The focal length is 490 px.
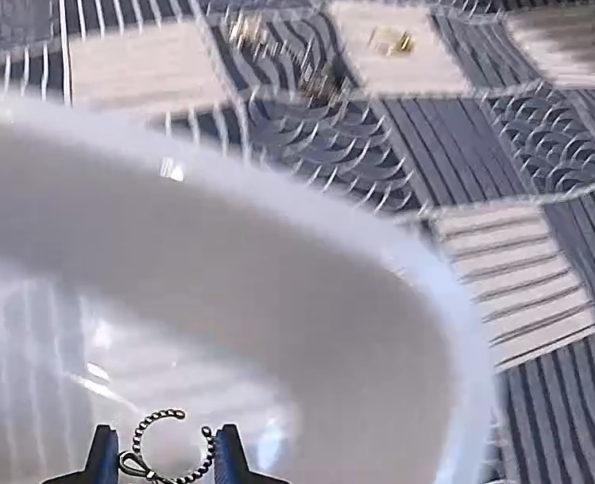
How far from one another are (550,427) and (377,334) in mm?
118

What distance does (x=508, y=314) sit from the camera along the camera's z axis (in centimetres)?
20.2

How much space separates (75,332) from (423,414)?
0.121 m

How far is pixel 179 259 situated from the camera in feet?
0.450

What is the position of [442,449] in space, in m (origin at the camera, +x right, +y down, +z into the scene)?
(0.035, 0.044, 0.100)

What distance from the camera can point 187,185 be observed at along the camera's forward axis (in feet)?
0.384

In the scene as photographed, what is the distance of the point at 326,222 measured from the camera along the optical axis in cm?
11.8

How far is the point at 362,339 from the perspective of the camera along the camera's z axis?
129 millimetres

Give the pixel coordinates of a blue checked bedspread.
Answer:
(562, 63)

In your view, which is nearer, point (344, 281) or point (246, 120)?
point (344, 281)

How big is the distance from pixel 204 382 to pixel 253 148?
4.11 inches

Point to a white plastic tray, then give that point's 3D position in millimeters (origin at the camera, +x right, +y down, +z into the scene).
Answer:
(85, 182), at (-57, -17, 124)

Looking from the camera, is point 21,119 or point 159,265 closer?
point 21,119

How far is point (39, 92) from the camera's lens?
0.209m

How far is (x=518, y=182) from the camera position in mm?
244

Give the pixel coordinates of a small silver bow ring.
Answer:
(164, 468)

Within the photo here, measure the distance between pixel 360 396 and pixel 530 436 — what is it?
97 mm

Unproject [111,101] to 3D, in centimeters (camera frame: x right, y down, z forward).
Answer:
(-8.3, -6.8, 21.2)

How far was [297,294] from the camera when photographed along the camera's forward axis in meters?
0.132

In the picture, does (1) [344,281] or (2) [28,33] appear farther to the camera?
(2) [28,33]
